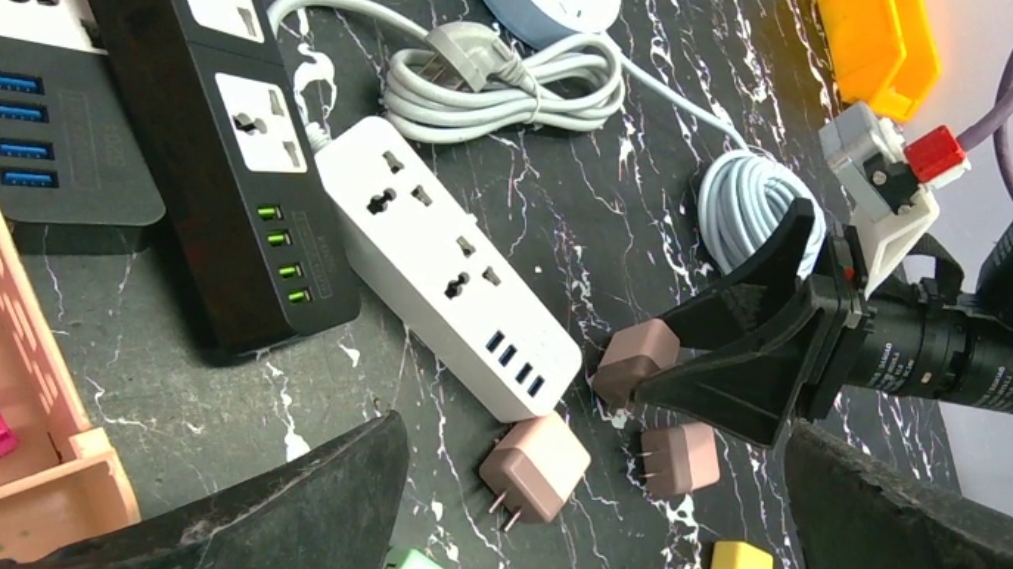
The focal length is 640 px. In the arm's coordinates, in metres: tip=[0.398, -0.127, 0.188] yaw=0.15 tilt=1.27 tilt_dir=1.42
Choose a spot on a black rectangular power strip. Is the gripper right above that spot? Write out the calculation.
Black rectangular power strip: pixel (192, 56)
Spot straight below the gripper: (316, 471)
Offset right in the image ≈ -0.078 m
Offset up in the image ≈ 0.126 m
Image right, in the arm's axes = (cos(yaw), sin(yaw)) = (cos(0.15), sin(0.15)) = (0.989, 0.149)
Image up, in the arm's axes = (-sin(yaw), cos(yaw)) = (-0.149, 0.989)
Move = offset right · image right + offset up · image up = -0.078 · (0.989, 0.149) + 0.126 · (-0.149, 0.989) = (-0.096, 0.113) m
Target = tip + move = (0.398, -0.127) + (-0.096, 0.113) = (0.302, -0.014) m
Distance to move = √((-0.096)² + 0.113²) = 0.148 m
Lined up (within 0.02 m)? 0.148 ≥ 0.02, so no
